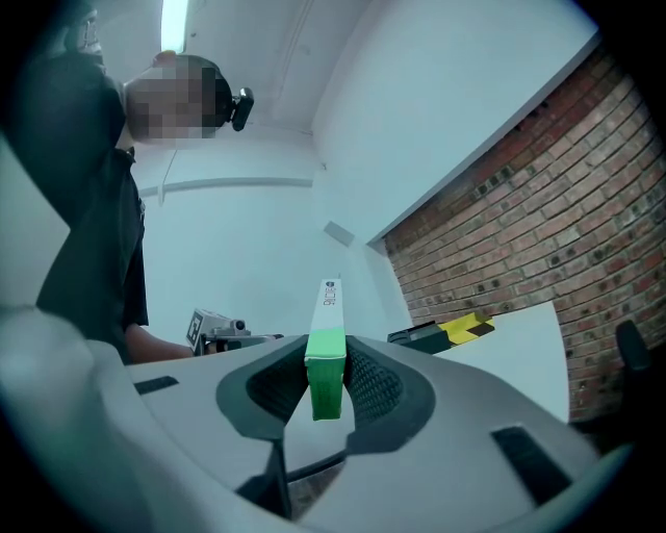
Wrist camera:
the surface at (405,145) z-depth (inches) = 27.4
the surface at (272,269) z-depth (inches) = 39.1
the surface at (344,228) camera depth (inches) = 44.9
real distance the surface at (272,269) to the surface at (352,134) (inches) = 48.0
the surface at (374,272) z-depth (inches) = 42.2
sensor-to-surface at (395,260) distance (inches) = 43.3
